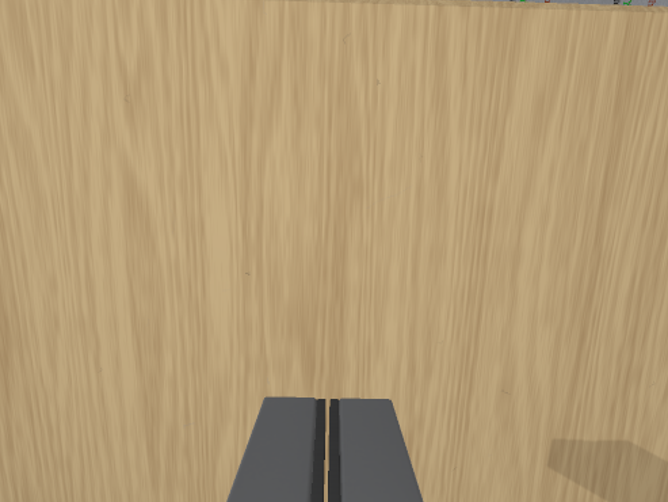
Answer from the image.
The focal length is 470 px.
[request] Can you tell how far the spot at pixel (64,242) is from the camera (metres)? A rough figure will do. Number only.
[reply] 0.13
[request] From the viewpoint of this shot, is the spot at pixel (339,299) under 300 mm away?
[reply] yep
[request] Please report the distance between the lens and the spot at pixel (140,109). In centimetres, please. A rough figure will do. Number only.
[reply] 12
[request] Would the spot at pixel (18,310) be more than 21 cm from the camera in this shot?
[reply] nope
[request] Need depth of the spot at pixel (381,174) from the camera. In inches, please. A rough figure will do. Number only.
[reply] 5
